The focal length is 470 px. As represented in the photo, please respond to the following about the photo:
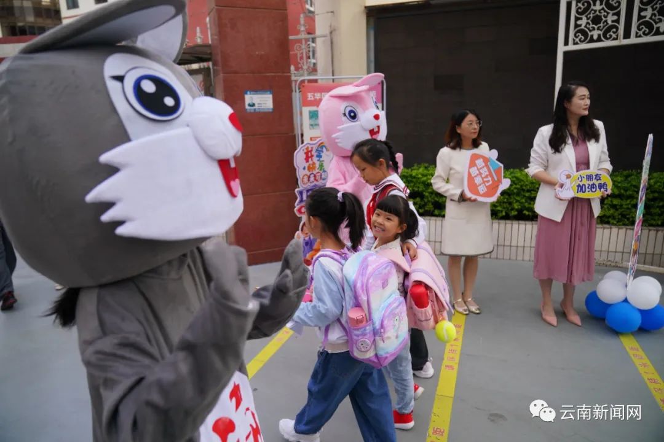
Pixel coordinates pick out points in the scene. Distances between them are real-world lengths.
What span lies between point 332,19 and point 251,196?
12.5ft

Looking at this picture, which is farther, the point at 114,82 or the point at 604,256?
the point at 604,256

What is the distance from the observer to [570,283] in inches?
152

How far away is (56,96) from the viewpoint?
3.58 feet

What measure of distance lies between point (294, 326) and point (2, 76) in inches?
62.7

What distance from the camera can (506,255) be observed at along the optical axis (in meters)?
5.69

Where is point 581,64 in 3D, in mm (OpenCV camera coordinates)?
(3234, -2033, 6059)

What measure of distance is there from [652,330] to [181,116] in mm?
4125

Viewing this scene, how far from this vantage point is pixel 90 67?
1.14 metres

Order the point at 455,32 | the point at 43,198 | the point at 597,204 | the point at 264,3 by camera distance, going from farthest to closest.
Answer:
the point at 455,32
the point at 264,3
the point at 597,204
the point at 43,198

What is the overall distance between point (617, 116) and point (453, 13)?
259 centimetres

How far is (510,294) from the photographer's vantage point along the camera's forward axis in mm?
4625

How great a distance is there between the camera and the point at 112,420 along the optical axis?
105 centimetres

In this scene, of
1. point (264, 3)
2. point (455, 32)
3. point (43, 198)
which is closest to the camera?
point (43, 198)

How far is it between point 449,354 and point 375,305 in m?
1.75

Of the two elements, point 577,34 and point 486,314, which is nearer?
point 486,314

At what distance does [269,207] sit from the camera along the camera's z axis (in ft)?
18.8

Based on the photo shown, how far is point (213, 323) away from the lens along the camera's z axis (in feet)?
3.30

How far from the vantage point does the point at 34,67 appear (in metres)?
1.11

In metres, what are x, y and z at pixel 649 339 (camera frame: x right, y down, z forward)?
(2.49, 0.93, 3.67)

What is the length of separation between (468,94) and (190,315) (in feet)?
20.3

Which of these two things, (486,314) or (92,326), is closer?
(92,326)

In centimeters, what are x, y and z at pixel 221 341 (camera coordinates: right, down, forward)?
(-24, 26, 101)
